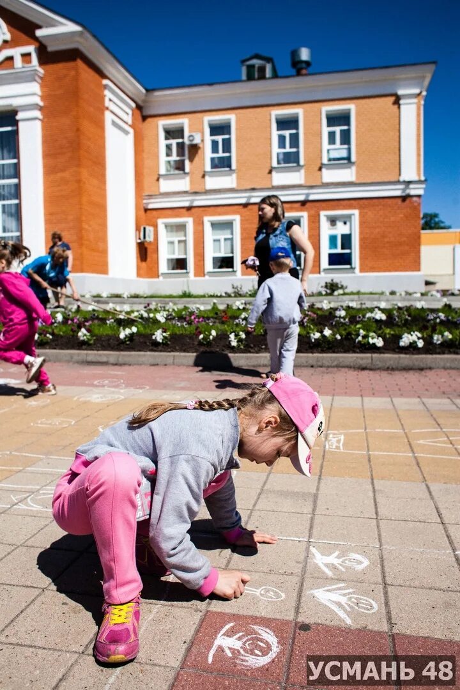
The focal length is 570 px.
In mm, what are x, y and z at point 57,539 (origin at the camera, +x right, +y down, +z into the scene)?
(-941, 1063, 3121)

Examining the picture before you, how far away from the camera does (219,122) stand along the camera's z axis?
78.5ft

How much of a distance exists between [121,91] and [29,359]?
18414mm

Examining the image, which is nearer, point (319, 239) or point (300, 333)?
point (300, 333)

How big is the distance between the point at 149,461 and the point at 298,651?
91 cm

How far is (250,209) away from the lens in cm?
2381

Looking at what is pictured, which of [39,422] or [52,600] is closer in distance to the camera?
[52,600]

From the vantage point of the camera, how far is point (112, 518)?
2.21 m

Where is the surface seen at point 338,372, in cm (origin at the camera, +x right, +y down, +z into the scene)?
(171, 44, 895)

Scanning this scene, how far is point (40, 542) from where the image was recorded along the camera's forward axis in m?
3.09

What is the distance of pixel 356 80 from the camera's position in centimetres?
2238

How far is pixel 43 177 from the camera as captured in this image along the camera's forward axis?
63.0ft

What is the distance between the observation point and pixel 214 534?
3172 mm

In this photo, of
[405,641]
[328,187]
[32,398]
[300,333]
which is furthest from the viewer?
[328,187]

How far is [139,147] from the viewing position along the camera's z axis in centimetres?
2409

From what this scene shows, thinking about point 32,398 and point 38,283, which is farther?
point 38,283

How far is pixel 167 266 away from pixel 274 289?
1841 cm

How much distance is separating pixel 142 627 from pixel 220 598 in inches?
14.7

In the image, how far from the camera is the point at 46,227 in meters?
19.2

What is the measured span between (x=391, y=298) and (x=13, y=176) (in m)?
13.5

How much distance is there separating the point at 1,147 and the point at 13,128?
2.72ft

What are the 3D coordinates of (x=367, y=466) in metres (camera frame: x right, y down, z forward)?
(1.06, 0.94, 4.41)

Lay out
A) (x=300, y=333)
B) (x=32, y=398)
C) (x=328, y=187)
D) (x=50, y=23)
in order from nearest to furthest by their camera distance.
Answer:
(x=32, y=398), (x=300, y=333), (x=50, y=23), (x=328, y=187)
